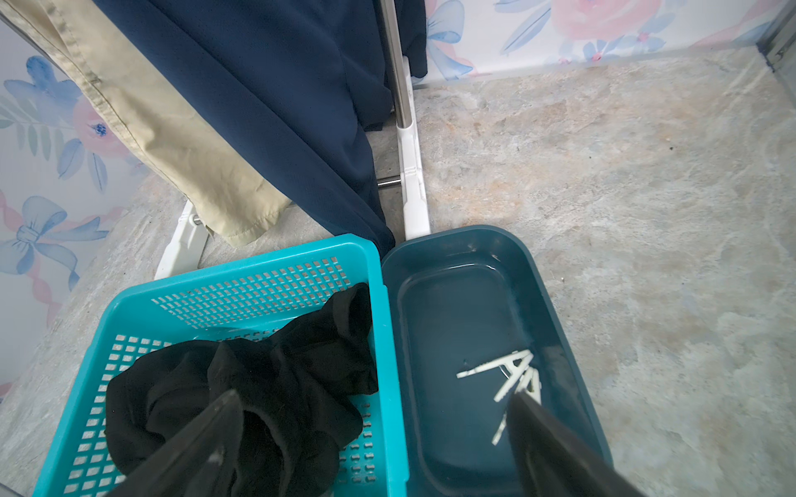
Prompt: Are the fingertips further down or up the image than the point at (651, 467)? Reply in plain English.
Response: The fingertips are further up in the image.

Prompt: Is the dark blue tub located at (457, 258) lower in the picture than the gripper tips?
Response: No.

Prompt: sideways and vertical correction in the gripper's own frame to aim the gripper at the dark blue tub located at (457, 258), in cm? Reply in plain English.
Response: Shift 9.3 centimeters to the right and 7.9 centimeters down.

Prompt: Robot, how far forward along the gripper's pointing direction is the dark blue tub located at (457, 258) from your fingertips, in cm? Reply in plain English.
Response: Approximately 24.8 centimeters.

